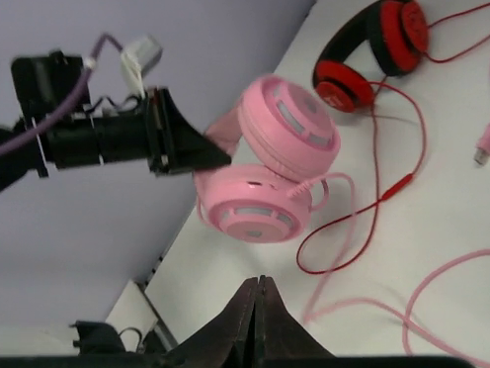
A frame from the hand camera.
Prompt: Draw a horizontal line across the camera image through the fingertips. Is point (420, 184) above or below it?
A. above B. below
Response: A

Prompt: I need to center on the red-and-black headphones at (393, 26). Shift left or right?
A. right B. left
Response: A

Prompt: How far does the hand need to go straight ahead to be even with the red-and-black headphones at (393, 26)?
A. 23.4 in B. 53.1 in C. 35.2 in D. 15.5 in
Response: D

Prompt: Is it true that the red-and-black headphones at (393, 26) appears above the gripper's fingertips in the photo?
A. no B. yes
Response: B

